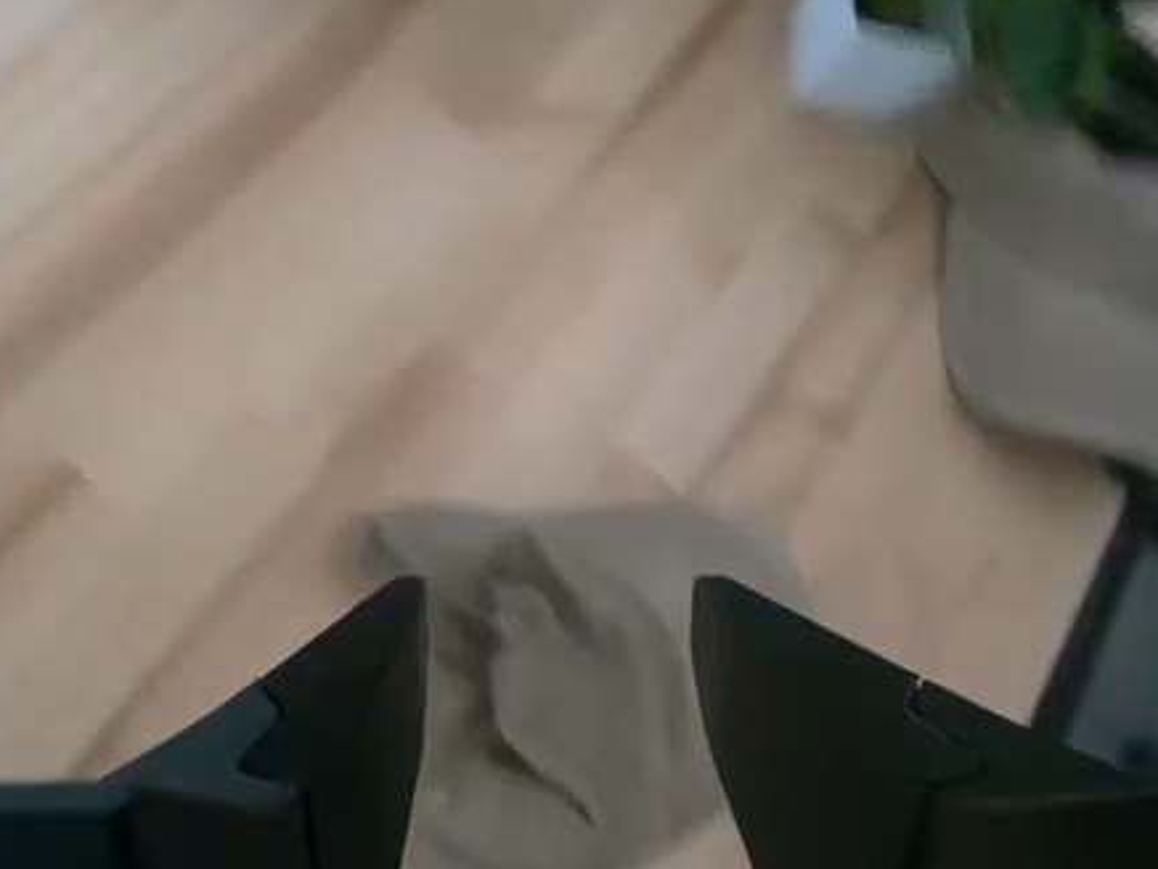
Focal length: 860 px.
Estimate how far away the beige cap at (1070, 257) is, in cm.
44.2
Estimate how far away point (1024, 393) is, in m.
0.431
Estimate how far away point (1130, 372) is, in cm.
43.0
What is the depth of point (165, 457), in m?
0.354
